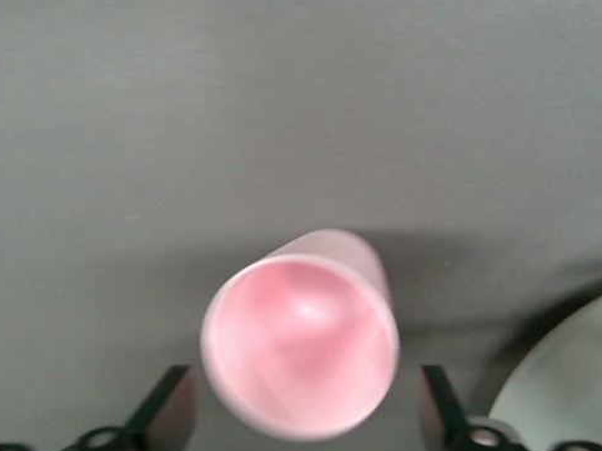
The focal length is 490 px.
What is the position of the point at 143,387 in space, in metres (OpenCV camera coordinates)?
(-0.098, 0.101, 0.307)

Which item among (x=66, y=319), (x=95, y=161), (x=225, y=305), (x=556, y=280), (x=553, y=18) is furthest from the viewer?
(x=66, y=319)

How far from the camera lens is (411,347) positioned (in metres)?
0.27

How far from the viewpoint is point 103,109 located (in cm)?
27.1

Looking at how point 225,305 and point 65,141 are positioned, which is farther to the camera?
point 65,141

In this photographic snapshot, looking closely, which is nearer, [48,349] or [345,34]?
[345,34]

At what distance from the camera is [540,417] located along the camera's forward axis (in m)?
0.21

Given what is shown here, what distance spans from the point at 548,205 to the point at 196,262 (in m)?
0.19

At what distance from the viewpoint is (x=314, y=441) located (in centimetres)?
29.1

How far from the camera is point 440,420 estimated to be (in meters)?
0.12

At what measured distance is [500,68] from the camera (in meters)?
0.23

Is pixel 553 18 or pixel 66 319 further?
pixel 66 319

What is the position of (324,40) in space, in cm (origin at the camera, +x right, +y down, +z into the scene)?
(1.2, -9.2, 24.0)

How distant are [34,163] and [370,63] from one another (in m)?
0.20

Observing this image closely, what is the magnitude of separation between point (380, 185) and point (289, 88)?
6.9 cm

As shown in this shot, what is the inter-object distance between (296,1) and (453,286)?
0.17 m

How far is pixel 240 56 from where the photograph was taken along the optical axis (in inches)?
9.84

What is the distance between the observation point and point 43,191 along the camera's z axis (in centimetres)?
29.0

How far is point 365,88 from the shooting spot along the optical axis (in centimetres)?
24.1

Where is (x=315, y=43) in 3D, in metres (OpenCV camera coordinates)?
(0.007, -0.092, 0.241)

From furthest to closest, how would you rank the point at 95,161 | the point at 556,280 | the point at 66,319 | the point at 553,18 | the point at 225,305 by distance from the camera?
1. the point at 66,319
2. the point at 95,161
3. the point at 556,280
4. the point at 553,18
5. the point at 225,305

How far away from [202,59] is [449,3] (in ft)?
0.41

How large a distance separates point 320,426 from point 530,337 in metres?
0.13
